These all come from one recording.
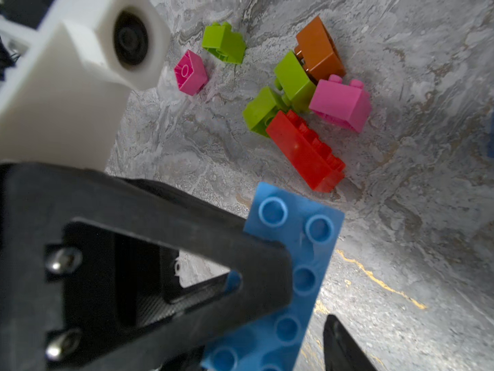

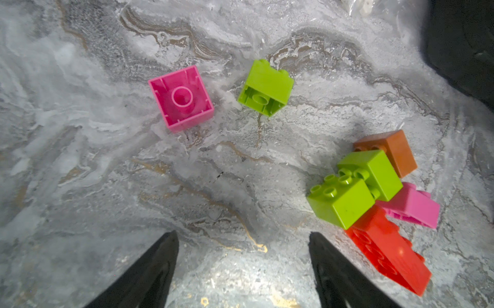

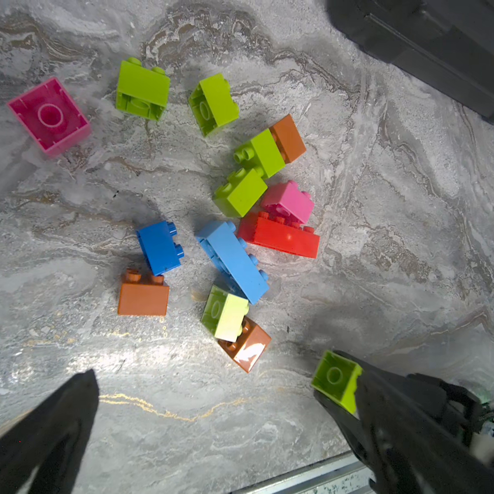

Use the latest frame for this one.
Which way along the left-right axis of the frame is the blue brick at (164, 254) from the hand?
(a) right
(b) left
b
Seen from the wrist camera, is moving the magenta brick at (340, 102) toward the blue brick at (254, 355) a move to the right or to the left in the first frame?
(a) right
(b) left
b
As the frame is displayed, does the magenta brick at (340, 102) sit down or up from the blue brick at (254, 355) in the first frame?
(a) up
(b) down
a
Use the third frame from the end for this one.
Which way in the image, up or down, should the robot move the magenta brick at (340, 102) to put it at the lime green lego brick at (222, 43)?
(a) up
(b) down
a
